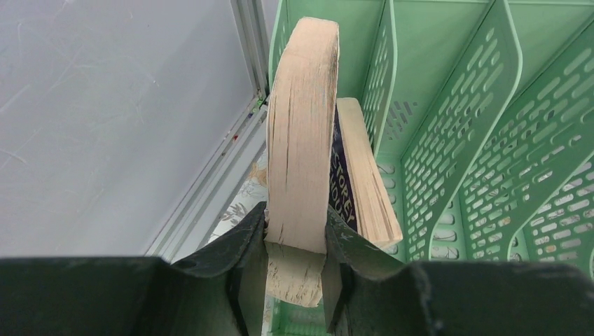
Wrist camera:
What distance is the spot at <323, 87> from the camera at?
About 12.7 cm.
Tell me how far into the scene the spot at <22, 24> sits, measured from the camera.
It's about 21.1 cm away.
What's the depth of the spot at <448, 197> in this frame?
Roughly 27.5 cm.
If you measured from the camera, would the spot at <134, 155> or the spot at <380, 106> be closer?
The spot at <380, 106> is the nearer one.
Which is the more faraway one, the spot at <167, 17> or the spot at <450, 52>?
The farther one is the spot at <167, 17>.
